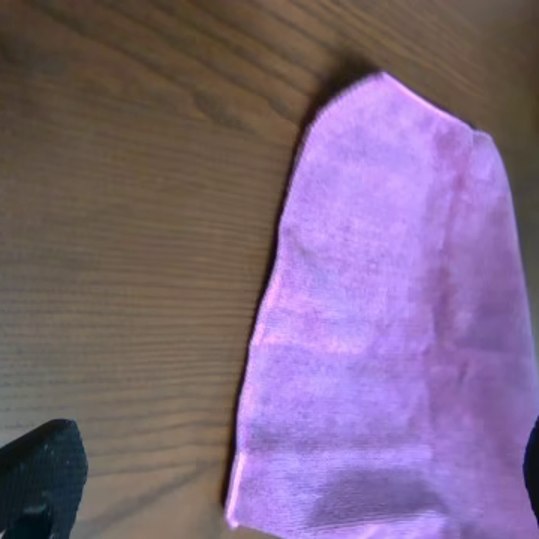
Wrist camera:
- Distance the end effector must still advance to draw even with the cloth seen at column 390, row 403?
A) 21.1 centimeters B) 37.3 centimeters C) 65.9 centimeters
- A
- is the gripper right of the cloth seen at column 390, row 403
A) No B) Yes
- A
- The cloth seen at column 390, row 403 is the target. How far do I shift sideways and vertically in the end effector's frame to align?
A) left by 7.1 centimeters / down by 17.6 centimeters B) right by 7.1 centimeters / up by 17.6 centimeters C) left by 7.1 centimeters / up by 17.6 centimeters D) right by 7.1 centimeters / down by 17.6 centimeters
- D
